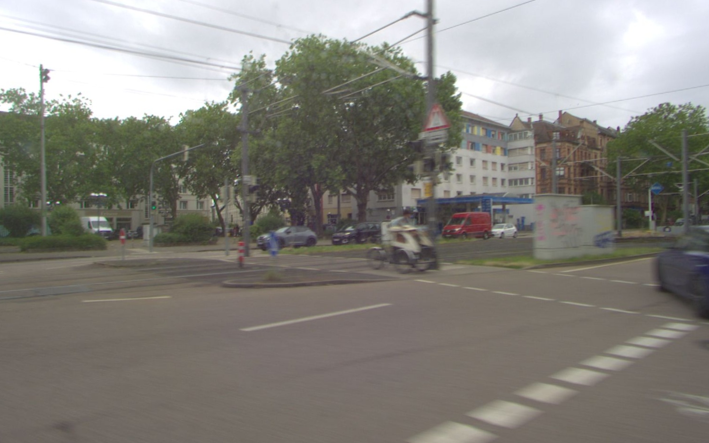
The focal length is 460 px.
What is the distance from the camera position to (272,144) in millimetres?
44381

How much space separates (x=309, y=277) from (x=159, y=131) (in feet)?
191

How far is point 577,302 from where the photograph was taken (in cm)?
892

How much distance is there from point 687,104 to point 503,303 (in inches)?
3627

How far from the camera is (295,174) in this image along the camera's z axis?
145ft

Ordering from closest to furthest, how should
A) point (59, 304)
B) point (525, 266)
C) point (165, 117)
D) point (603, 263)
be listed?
point (59, 304)
point (525, 266)
point (603, 263)
point (165, 117)

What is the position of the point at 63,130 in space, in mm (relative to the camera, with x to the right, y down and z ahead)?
(-35947, -10776, 54525)

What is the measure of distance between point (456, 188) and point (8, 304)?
74997 millimetres

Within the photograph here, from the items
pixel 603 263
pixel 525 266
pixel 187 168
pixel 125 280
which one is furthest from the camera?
pixel 187 168

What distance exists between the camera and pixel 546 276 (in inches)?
493

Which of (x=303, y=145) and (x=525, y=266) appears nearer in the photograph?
(x=525, y=266)

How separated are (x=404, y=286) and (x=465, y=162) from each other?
7368 cm

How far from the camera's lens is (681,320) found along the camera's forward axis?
7587 millimetres

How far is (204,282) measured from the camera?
419 inches

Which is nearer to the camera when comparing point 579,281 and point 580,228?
point 579,281

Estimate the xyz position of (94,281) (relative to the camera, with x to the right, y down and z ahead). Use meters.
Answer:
(-6.58, 1.45, 11.27)

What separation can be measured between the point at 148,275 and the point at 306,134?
34.6m

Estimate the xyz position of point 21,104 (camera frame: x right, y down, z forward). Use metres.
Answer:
(-40.50, -13.64, 53.19)

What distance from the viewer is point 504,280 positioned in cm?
1166

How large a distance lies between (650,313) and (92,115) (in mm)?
62433

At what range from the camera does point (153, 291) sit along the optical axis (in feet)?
30.6

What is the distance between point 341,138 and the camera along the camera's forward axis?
45.5 m
